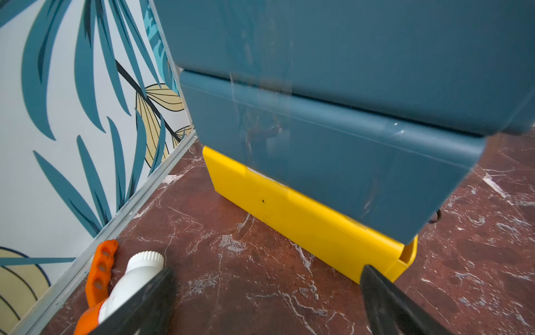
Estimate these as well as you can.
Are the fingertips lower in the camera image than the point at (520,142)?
yes
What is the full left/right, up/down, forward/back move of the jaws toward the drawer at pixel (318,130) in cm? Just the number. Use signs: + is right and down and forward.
+3.0, -5.7, +4.3
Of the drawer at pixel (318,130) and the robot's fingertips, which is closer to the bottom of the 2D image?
the robot's fingertips
